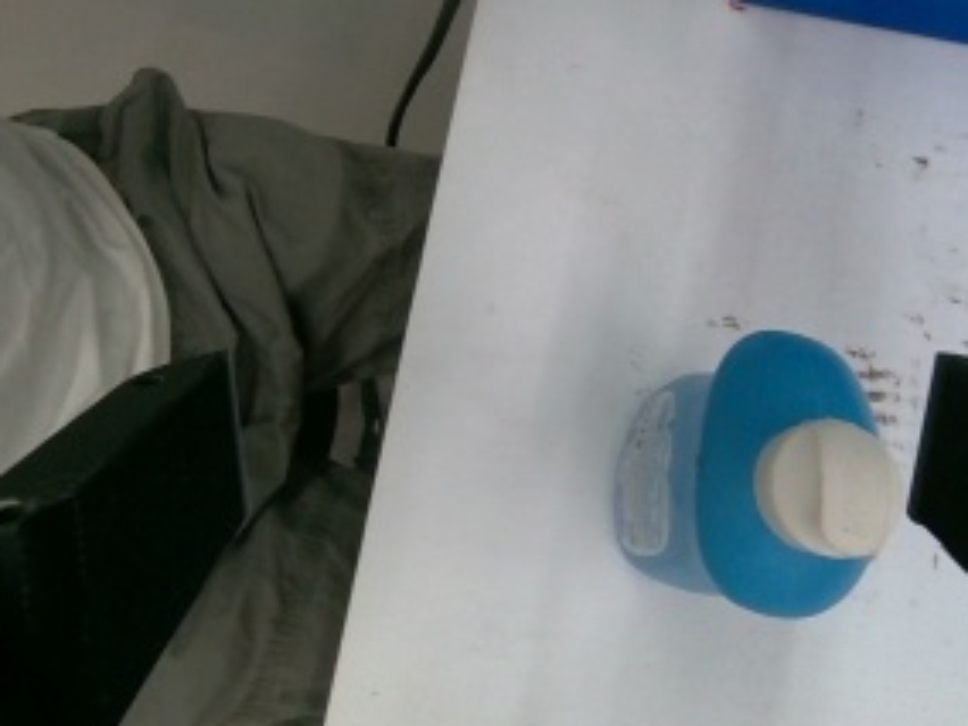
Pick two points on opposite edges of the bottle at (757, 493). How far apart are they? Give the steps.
Actual span ≈ 8.0 cm
Edge pixels: (726, 598), (806, 337)
Apparent span = √((806 - 726)² + (598 - 337)²) = 273 px
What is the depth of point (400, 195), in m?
0.502
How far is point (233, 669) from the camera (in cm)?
42.7
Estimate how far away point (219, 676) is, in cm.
42.5
